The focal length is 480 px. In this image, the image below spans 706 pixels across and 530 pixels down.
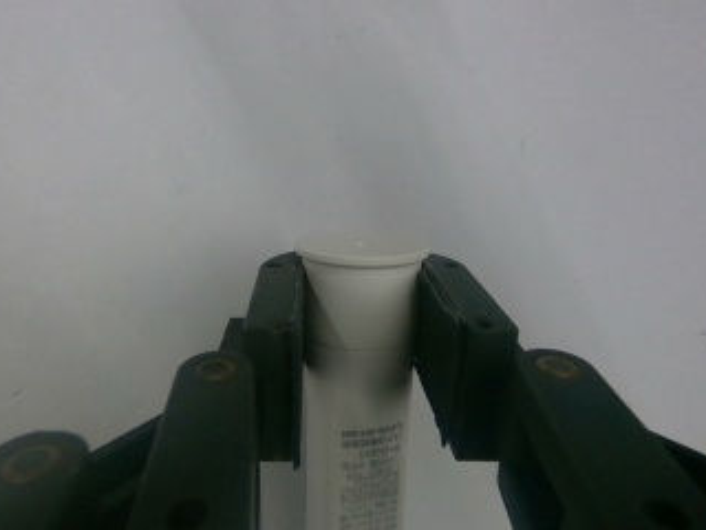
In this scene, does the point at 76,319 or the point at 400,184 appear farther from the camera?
the point at 400,184

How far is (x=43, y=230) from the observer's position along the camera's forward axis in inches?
4.47

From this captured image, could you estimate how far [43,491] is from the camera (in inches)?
1.91

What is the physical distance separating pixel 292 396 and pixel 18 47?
0.11 meters

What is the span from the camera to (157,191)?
12.2 centimetres

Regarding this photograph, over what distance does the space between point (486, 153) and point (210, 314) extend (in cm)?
9.6

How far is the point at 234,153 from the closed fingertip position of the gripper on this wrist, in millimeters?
51

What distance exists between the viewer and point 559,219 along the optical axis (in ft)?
0.52

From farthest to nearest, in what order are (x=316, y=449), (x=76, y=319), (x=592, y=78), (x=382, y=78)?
(x=592, y=78)
(x=382, y=78)
(x=76, y=319)
(x=316, y=449)

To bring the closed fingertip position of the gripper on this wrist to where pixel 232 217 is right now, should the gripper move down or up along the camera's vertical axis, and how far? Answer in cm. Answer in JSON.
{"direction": "up", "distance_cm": 1.9}

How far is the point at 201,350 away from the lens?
12.6cm

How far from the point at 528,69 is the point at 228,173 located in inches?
3.93

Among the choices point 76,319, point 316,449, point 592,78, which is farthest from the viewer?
point 592,78

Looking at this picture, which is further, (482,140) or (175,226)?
(482,140)

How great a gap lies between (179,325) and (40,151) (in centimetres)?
5.6

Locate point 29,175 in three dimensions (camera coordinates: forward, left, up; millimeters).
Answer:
(113, 80, 22)

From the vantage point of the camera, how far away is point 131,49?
0.12m

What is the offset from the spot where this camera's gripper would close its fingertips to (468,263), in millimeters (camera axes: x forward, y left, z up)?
(37, -35, 7)

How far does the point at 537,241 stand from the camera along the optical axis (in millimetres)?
157

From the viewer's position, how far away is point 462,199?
0.488 feet

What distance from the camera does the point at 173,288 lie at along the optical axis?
0.12 m

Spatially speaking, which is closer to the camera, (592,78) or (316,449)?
(316,449)

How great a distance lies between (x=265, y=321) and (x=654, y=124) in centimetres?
16.0

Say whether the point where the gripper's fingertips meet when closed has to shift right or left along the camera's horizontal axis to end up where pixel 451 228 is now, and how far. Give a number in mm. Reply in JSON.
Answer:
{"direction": "right", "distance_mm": 29}

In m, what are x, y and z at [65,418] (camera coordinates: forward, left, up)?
(0.115, 0.072, -0.039)

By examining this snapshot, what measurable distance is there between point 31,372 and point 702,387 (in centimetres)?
21.4

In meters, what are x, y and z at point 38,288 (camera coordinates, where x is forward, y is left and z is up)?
(0.113, 0.078, -0.006)
